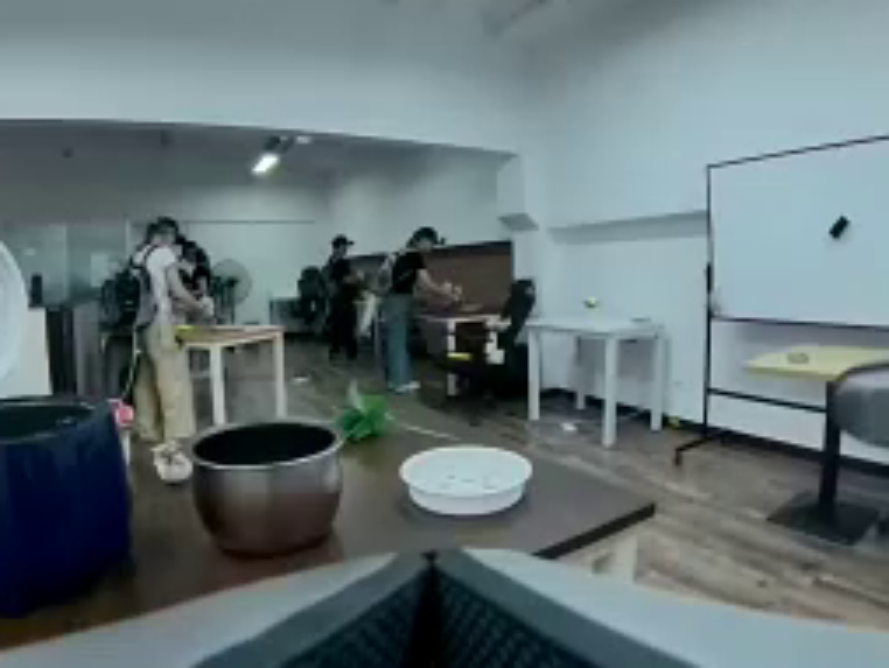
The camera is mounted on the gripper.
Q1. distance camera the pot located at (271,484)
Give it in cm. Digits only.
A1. 62.0

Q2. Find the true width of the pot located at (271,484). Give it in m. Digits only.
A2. 0.193

